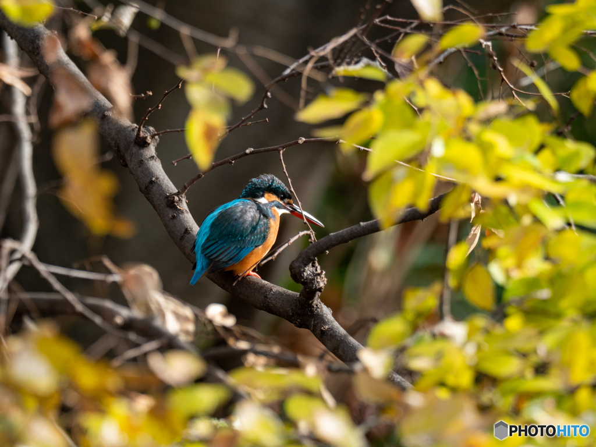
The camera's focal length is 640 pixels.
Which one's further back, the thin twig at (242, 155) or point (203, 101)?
The thin twig at (242, 155).
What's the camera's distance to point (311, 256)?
0.447 m.
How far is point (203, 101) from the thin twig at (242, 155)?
0.145 m.
